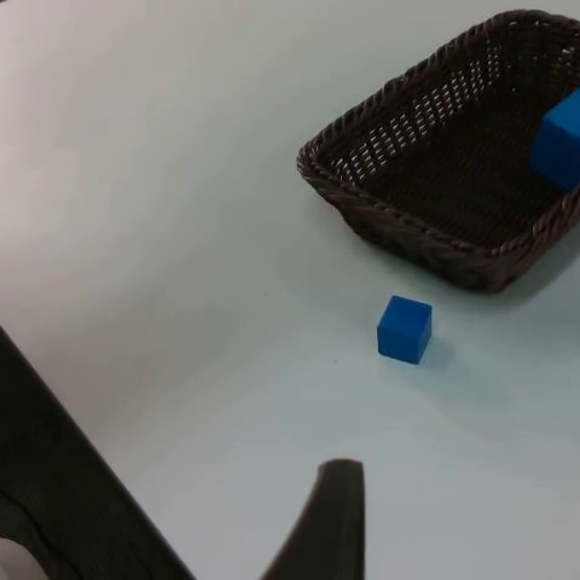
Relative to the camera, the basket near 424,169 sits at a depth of 59.8 centimetres.
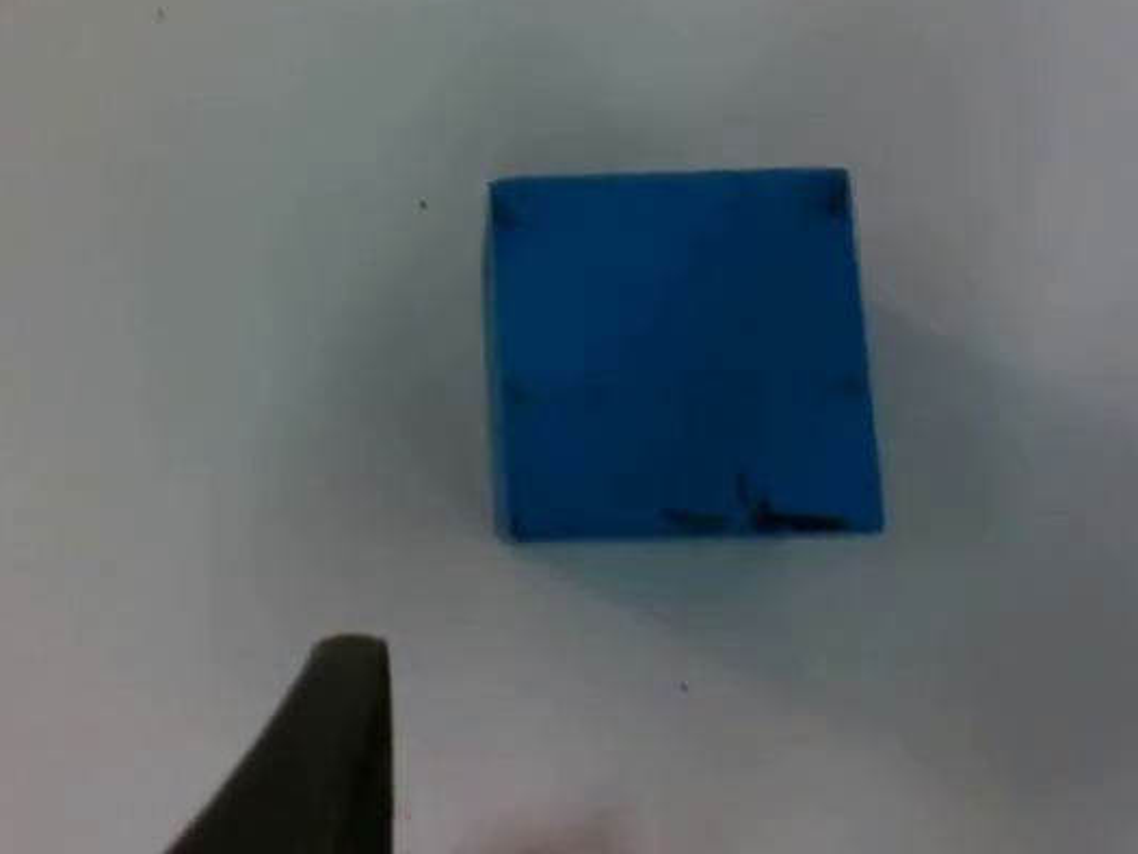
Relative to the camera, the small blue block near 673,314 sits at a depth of 17.8 centimetres.
